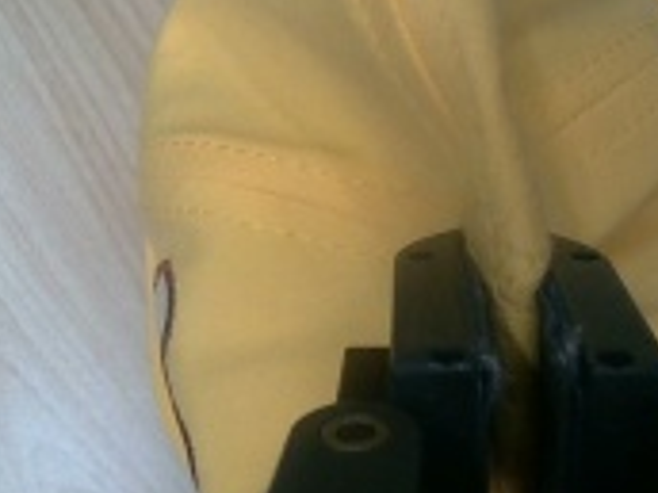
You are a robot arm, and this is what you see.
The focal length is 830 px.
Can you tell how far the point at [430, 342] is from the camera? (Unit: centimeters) ~8.2 centimeters
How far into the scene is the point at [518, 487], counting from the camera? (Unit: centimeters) ~9.1 centimeters
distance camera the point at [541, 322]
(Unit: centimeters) ~9.3 centimeters
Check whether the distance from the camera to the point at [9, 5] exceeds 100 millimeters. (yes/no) yes
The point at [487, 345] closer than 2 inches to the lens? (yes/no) no
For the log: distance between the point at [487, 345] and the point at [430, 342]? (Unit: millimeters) ~6 millimeters
